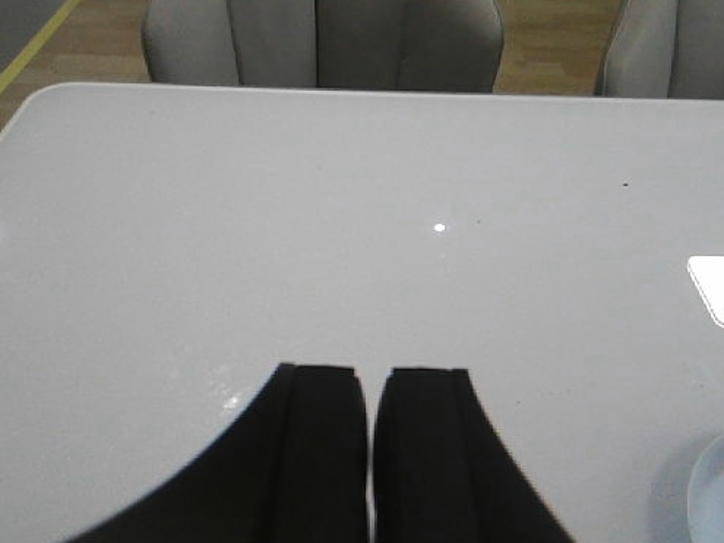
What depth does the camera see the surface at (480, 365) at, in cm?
51.5 centimetres
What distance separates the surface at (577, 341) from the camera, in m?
0.535 metres
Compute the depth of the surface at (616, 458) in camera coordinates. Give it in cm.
45.7 centimetres
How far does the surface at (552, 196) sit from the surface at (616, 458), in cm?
29.2 centimetres
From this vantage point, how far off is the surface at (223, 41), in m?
1.013 metres
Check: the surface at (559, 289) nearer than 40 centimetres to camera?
No
